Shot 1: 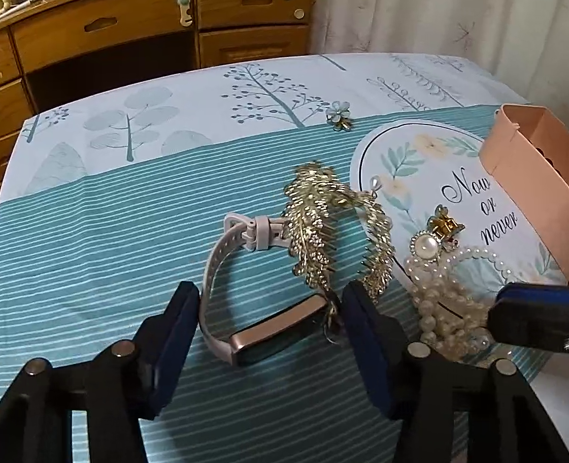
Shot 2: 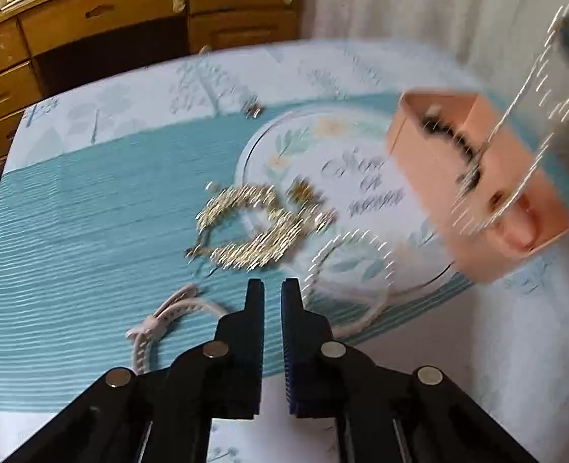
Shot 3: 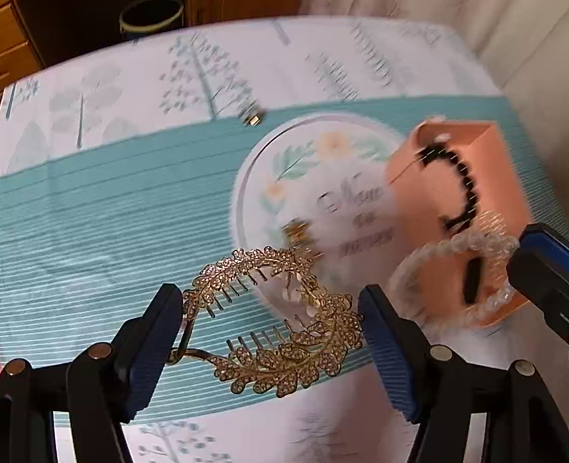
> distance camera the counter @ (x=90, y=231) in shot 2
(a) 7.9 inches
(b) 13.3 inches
(a) 7.9 inches
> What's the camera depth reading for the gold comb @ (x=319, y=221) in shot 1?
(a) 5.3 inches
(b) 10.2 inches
(a) 5.3 inches
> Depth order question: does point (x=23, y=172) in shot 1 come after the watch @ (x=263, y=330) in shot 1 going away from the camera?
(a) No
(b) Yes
(b) Yes
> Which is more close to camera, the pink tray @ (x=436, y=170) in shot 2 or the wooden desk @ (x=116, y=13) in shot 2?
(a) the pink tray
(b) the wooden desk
(a) the pink tray
